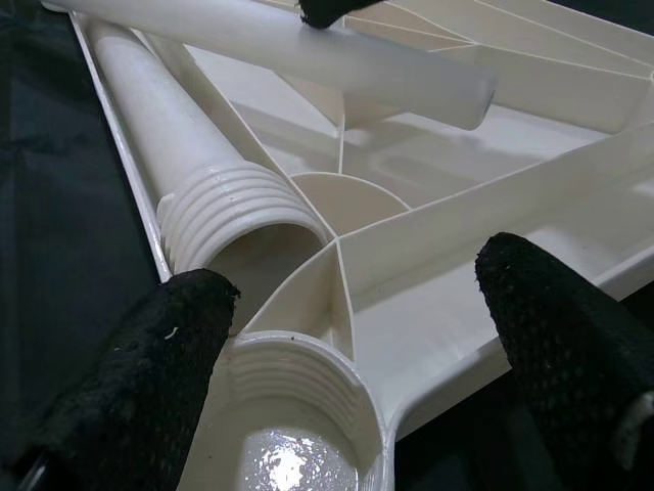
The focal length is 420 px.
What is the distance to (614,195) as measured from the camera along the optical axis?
21.6 cm

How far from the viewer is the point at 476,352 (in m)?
0.111

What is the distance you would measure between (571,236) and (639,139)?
7.5 centimetres

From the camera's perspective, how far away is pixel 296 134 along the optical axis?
24.8 cm

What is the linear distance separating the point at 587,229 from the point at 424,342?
0.109 m

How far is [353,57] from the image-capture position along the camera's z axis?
192 millimetres

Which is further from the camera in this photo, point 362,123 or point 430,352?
point 362,123

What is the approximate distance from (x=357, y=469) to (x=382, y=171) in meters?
0.154

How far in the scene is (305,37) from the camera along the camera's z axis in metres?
0.197

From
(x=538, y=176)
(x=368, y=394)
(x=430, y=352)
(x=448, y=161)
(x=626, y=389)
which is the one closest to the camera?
(x=626, y=389)

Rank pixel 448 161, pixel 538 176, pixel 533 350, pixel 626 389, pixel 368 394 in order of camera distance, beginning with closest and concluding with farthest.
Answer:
pixel 626 389 → pixel 533 350 → pixel 368 394 → pixel 538 176 → pixel 448 161

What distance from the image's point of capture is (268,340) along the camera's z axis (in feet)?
0.361

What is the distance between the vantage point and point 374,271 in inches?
6.21

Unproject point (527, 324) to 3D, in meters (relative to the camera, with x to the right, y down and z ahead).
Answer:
(0.038, 0.016, 0.079)

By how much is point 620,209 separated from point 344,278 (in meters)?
0.160

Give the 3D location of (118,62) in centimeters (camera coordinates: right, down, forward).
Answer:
(-11.4, -9.6, 21.9)

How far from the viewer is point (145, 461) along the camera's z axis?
0.061 meters

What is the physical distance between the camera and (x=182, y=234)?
0.406 feet

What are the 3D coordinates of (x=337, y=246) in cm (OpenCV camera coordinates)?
(0.2, 0.1, 13.8)

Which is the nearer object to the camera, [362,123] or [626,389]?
[626,389]

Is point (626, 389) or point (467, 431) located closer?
point (626, 389)

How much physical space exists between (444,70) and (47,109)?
0.694 feet

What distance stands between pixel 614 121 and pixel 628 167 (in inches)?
1.98
